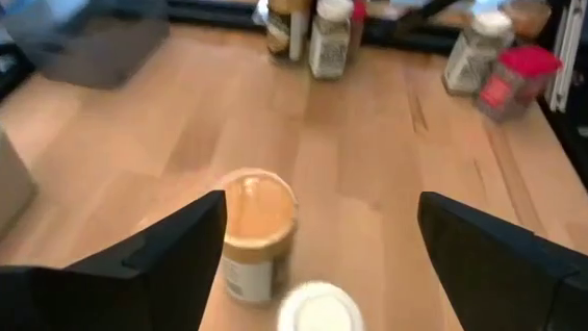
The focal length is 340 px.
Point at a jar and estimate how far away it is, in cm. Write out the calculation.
Position in the image: (487, 36)
Endpoints: (458, 40), (492, 64)
Size in pixels = sqrt((492 - 458)^2 + (64 - 40)^2) = 42 px
Physical size ≈ 5.3 cm
Distance = focal length * physical size / size in pixels = 340 * 5.3 / 42 = 42.9 cm
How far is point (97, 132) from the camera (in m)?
0.398
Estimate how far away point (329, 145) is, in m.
0.402
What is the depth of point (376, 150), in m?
0.400
